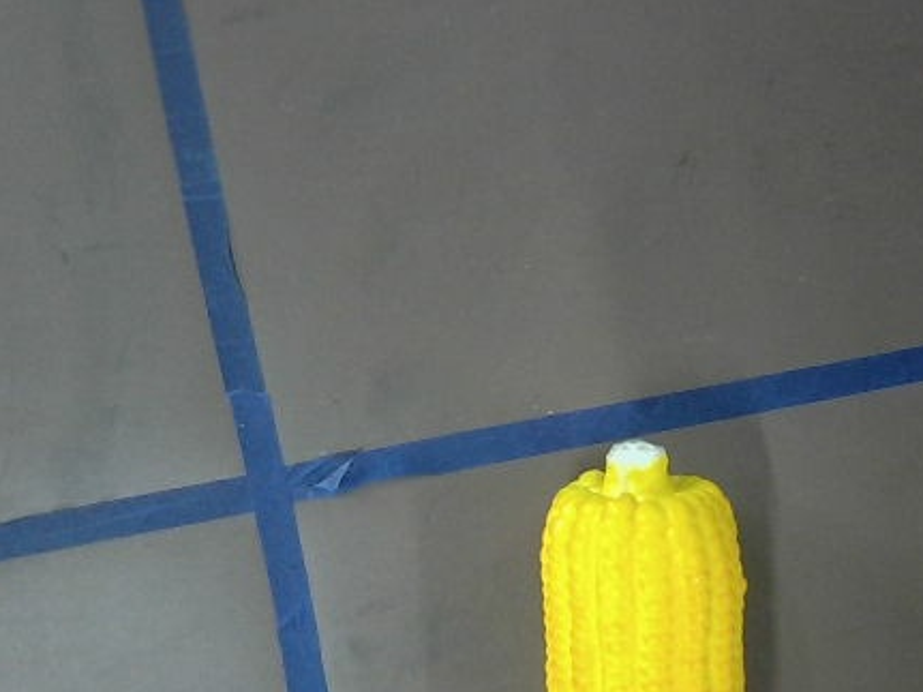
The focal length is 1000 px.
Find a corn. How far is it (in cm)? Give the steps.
Pixel: (645, 583)
Edges: (546, 674), (741, 671)
Apparent span = sqrt((741 - 546)^2 + (674 - 671)^2) = 195 px
Actual span: about 4.8 cm
Depth = focal length * actual span / apparent span = 1000 * 4.8 / 195 = 24.6 cm
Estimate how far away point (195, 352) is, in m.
0.25
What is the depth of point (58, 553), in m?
0.26
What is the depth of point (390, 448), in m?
0.26
